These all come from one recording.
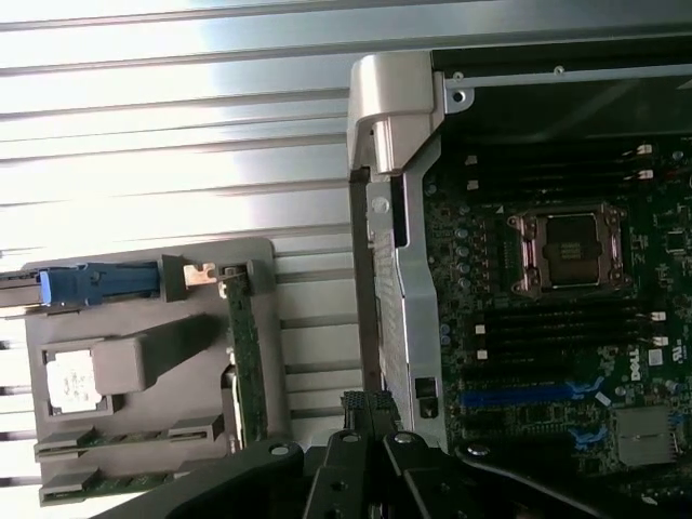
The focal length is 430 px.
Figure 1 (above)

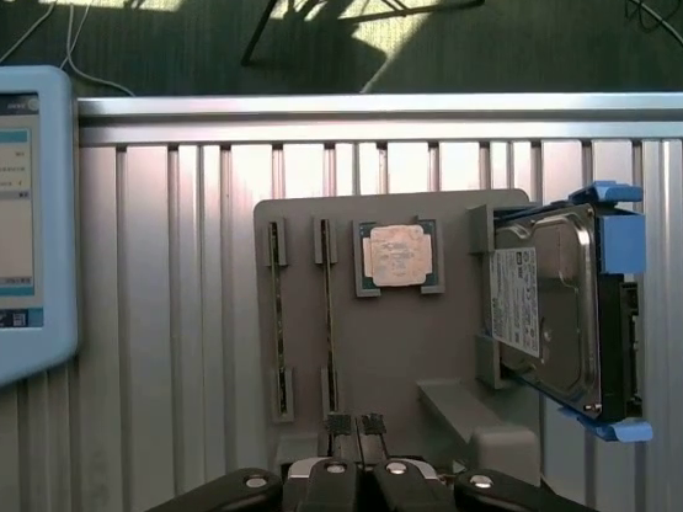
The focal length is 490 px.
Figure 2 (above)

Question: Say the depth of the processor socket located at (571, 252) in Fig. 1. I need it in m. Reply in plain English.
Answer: About 0.352 metres.

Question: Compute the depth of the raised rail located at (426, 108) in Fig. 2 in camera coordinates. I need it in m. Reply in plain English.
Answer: Around 0.376 metres.

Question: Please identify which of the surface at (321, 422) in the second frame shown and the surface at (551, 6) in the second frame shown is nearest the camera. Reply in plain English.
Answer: The surface at (321, 422) in the second frame shown sits closer.

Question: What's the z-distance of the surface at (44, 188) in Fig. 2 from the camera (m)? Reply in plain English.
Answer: The surface at (44, 188) in Fig. 2 sits about 0.329 metres away.

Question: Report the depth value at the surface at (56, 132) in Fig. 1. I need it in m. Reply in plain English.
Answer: Approximately 0.372 metres.

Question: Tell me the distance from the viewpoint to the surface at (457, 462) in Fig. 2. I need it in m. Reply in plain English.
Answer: Looks like 0.358 metres.

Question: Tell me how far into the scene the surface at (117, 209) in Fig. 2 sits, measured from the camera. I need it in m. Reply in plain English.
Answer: The camera is 0.365 metres from the surface at (117, 209) in Fig. 2.

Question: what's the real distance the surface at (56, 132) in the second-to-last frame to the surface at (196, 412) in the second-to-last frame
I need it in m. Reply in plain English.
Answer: Close to 0.275 metres.

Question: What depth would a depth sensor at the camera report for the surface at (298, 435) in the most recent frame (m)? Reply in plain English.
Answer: Close to 0.356 metres.

